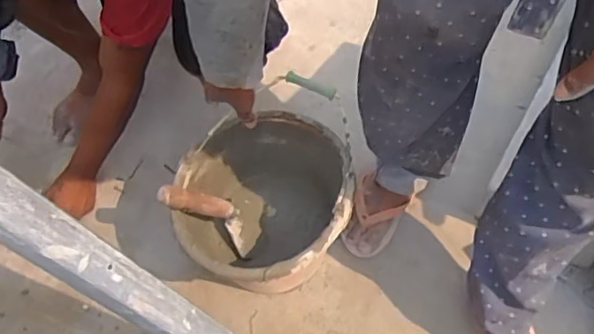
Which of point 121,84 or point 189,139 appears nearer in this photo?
point 121,84

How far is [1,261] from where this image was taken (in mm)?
991

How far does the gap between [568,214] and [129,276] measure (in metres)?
0.473

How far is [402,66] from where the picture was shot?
24.53 inches

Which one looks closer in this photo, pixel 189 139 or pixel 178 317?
pixel 178 317

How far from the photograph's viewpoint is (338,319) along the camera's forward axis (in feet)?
2.974

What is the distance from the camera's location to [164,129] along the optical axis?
45.20 inches

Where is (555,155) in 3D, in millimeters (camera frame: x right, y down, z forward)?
(279, -13, 593)

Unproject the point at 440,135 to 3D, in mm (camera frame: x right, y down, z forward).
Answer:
(218, -48, 833)

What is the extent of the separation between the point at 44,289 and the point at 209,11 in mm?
650

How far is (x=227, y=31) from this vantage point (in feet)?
1.873

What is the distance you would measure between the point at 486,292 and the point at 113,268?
53.0 centimetres

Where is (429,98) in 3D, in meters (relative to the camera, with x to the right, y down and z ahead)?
(0.167, -0.087, 0.695)

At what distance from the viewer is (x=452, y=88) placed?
68.7 cm

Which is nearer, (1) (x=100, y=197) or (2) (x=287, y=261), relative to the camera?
(2) (x=287, y=261)

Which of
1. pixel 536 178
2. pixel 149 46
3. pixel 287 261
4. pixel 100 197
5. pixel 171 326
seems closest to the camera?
pixel 171 326

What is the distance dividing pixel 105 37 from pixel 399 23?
49.7 centimetres

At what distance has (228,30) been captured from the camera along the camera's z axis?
0.570 m

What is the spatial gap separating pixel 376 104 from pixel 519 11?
0.783 ft

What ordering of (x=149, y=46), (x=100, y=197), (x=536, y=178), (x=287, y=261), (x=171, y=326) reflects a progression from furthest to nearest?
1. (x=100, y=197)
2. (x=149, y=46)
3. (x=287, y=261)
4. (x=536, y=178)
5. (x=171, y=326)

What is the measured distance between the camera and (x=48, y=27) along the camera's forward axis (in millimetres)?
1014

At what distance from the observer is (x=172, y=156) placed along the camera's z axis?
1130 mm
